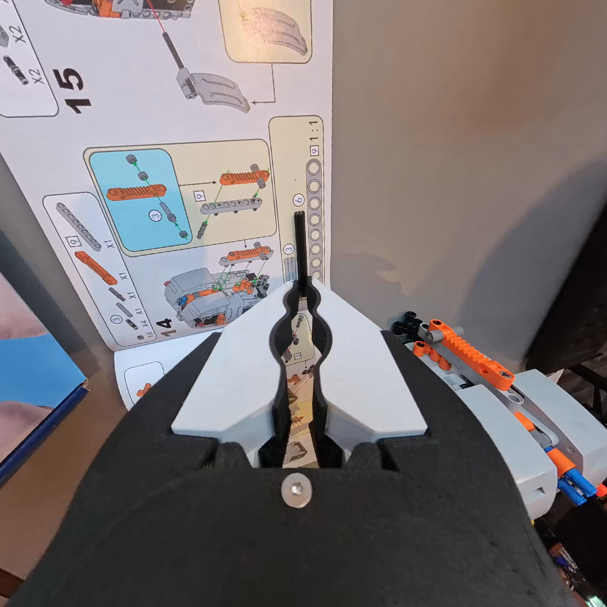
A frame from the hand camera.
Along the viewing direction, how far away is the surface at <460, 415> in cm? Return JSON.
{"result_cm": 6.7}
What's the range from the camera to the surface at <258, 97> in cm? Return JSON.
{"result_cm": 10.8}
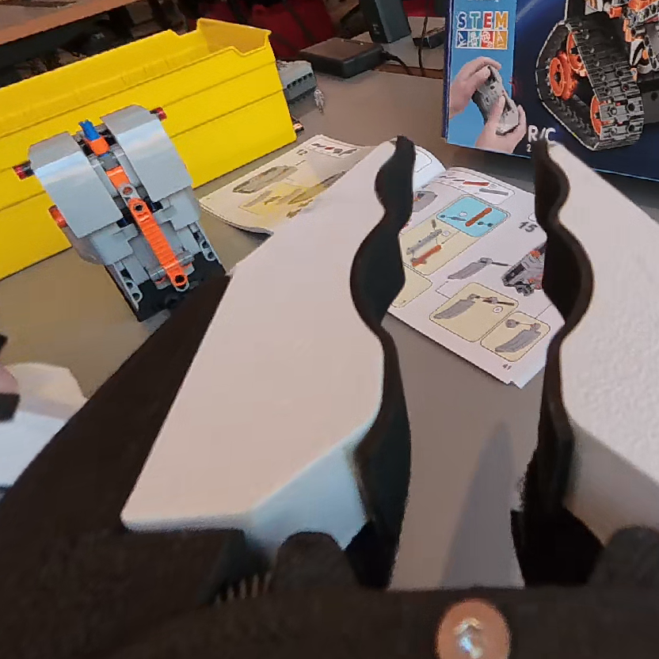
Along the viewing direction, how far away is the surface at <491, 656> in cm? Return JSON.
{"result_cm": 5.7}
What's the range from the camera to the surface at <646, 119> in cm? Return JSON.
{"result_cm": 29.7}
